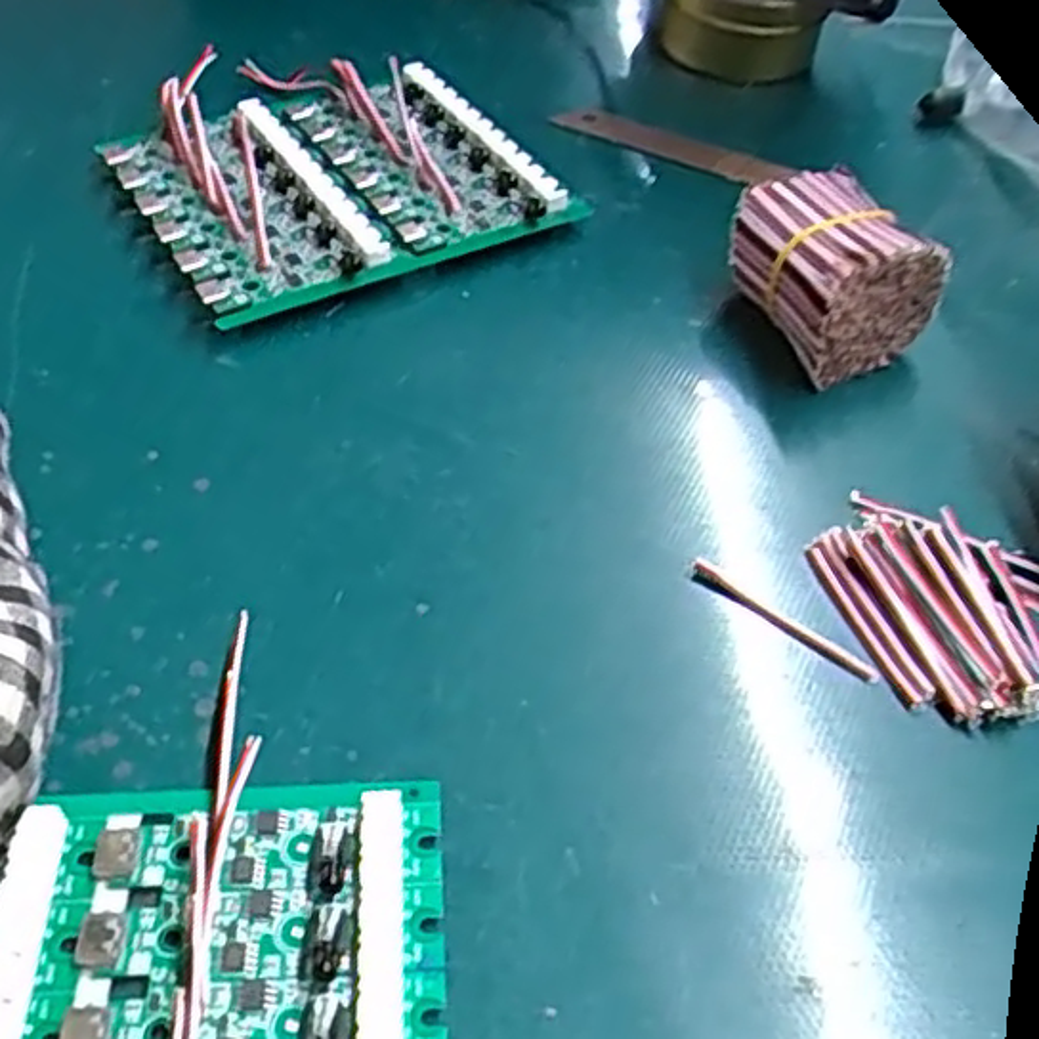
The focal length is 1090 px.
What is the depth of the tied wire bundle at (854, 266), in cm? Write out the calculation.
Edge pixels: (751, 185), (890, 364)
True size ≈ 6.4 cm
Size in the image = √((890 - 751)² + (364 - 185)²) = 227 px
Depth = focal length · true size / size in the image = 1090 · 6.4 / 227 = 30.7 cm
